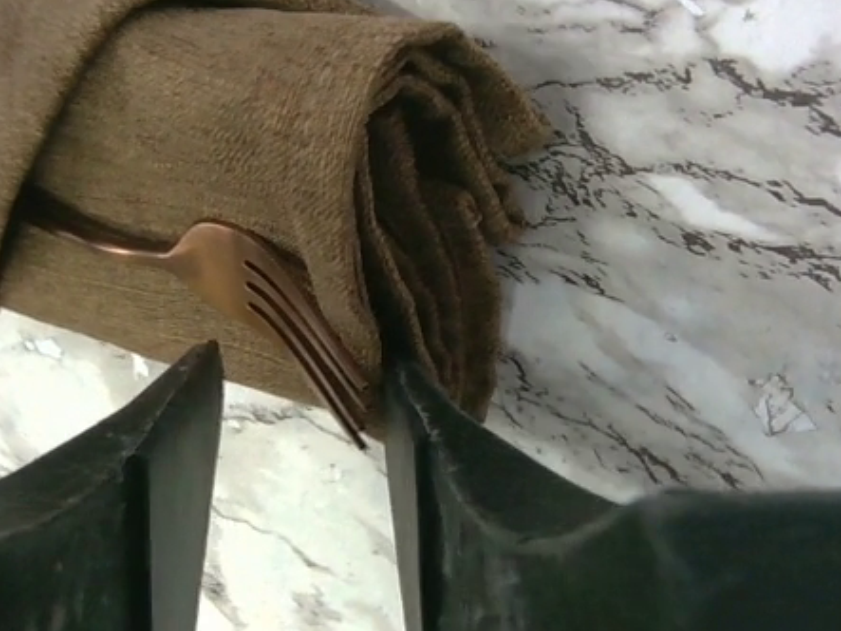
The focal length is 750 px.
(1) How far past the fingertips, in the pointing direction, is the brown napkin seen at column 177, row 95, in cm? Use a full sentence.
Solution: Along the tool axis, the brown napkin seen at column 177, row 95 sits beyond the tool tip by 2.6 centimetres.
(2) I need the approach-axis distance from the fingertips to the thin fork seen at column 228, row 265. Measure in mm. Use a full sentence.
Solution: To be level with the thin fork seen at column 228, row 265, the gripper must still advance 16 millimetres.
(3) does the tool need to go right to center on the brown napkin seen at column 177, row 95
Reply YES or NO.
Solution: NO
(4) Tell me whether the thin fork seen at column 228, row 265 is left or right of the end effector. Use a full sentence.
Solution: Relative to the gripper, the thin fork seen at column 228, row 265 is on the left.
